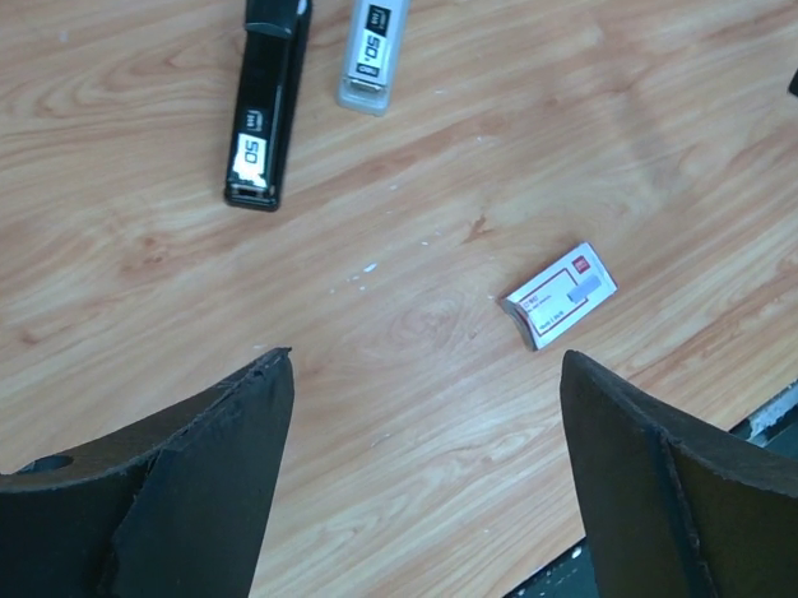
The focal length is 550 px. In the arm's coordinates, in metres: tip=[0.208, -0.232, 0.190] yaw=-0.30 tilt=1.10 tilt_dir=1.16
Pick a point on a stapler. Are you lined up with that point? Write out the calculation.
Stapler: at (253, 129)
Going straight down, the gripper lands at: (358, 385)
Error right in the image ~ -0.065 m
Error up in the image ~ 0.130 m
Image right, in the arm's axes = (cos(yaw), sin(yaw)) = (cos(-0.30), sin(-0.30)) = (0.955, -0.296)
Image up, in the arm's axes = (-sin(yaw), cos(yaw)) = (0.296, 0.955)
Move = error right * image right + error up * image up = -0.065 * (0.955, -0.296) + 0.130 * (0.296, 0.955) = (-0.024, 0.143) m
New position = tip + move = (0.208, -0.232) + (-0.024, 0.143) = (0.184, -0.089) m
Length of the move = sqrt((-0.024)**2 + 0.143**2) = 0.145 m
Lined up (within 0.02 m)? 0.145 >= 0.02, so no
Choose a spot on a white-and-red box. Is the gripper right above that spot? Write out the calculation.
White-and-red box: at (573, 286)
Going straight down, the gripper lands at: (358, 385)
Error right in the image ~ 0.134 m
Error up in the image ~ 0.065 m
Image right, in the arm's axes = (cos(yaw), sin(yaw)) = (cos(-0.30), sin(-0.30)) = (0.955, -0.296)
Image up, in the arm's axes = (-sin(yaw), cos(yaw)) = (0.296, 0.955)
Move = error right * image right + error up * image up = 0.134 * (0.955, -0.296) + 0.065 * (0.296, 0.955) = (0.147, 0.022) m
New position = tip + move = (0.208, -0.232) + (0.147, 0.022) = (0.355, -0.210) m
Length of the move = sqrt(0.147**2 + 0.022**2) = 0.149 m
Lined up (within 0.02 m)? 0.149 >= 0.02, so no
